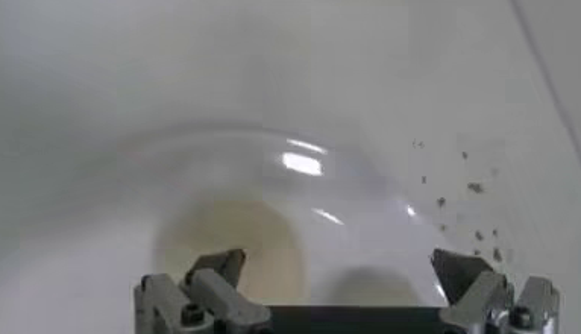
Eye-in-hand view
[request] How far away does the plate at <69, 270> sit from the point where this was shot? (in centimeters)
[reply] The depth is 26.1 cm.
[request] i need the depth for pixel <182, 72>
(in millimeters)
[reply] 349 mm, roughly.
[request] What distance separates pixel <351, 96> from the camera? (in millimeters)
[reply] Roughly 396 mm.
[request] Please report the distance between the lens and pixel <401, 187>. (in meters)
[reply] I'd say 0.378 m.
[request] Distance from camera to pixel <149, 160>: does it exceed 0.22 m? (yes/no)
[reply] Yes.
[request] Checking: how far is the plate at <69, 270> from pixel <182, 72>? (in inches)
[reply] I get 6.0 in.
